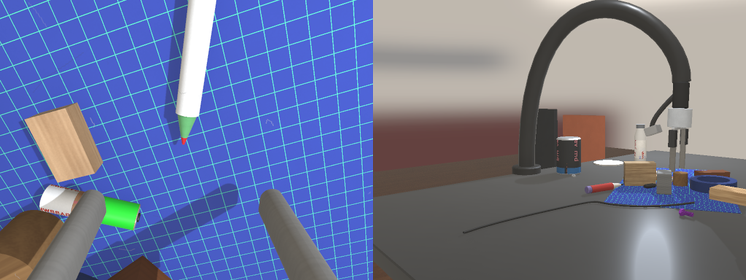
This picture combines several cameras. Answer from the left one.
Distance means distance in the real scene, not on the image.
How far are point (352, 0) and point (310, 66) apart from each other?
0.097ft

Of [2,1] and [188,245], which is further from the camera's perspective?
[188,245]

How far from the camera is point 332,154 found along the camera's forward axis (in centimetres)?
12.7

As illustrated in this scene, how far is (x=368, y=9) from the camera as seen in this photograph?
10.3 cm

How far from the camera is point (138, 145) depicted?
126 mm

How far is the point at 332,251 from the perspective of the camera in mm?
151

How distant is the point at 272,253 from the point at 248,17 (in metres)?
0.136

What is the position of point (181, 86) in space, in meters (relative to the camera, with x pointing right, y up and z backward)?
(-0.002, 0.024, -0.106)

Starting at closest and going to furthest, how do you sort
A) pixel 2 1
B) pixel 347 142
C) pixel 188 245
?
pixel 2 1 → pixel 347 142 → pixel 188 245

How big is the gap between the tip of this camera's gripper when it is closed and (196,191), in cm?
2.4

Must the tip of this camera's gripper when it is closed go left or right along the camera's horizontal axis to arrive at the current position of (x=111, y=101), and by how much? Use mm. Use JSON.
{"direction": "left", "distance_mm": 35}

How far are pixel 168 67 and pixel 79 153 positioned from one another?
0.059 meters

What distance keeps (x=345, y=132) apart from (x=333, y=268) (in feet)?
0.308

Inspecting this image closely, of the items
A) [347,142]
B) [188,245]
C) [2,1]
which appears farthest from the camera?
[188,245]

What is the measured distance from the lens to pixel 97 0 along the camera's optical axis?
0.103 metres

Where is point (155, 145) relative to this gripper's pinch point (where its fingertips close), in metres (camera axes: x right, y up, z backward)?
(-0.015, 0.027, -0.014)

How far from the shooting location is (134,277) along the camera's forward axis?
5.52 inches

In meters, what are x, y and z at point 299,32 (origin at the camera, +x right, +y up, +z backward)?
(0.050, 0.048, -0.106)

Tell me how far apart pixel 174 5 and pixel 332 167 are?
114mm

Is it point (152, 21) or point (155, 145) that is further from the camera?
point (155, 145)

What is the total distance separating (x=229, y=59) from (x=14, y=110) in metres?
0.109

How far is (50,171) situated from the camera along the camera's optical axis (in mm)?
132

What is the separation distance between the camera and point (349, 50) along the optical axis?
109 millimetres

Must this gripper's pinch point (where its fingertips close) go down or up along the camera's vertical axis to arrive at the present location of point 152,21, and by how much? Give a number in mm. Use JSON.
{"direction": "up", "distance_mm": 82}

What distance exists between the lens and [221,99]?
11.7cm

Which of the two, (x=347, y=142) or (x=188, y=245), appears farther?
(x=188, y=245)

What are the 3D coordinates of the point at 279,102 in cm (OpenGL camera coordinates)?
(4.5, 1.8, -11.8)
